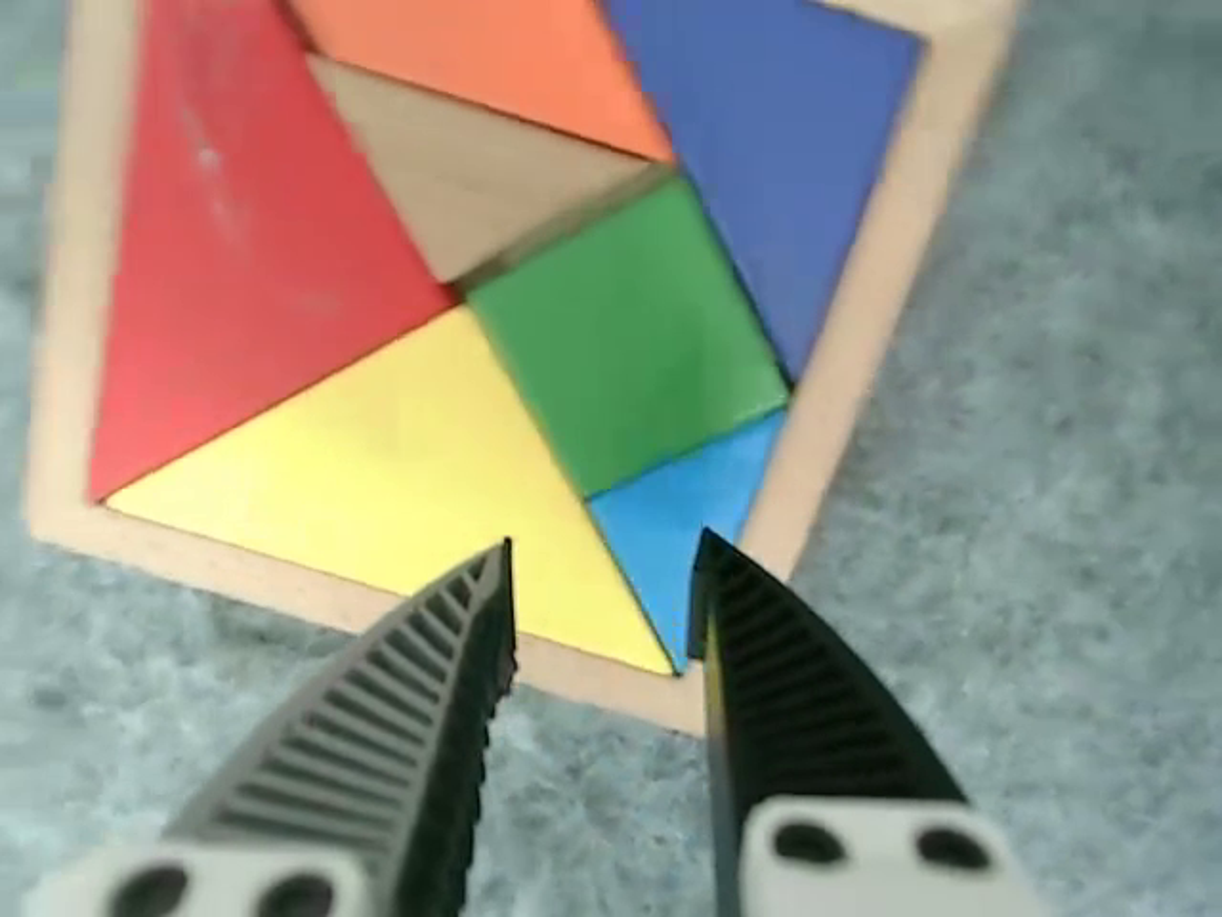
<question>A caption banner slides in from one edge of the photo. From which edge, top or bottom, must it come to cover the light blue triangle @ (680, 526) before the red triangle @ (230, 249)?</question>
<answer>bottom</answer>
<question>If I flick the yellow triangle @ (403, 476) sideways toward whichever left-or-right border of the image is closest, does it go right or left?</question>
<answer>left</answer>
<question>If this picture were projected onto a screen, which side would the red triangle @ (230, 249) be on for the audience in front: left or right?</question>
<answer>left</answer>
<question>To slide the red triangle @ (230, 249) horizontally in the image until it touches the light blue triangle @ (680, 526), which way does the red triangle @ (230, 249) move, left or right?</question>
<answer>right</answer>
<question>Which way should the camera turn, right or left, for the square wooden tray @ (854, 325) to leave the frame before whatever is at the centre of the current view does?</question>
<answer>left</answer>
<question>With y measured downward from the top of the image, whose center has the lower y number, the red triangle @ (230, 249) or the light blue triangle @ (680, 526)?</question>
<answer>the red triangle</answer>
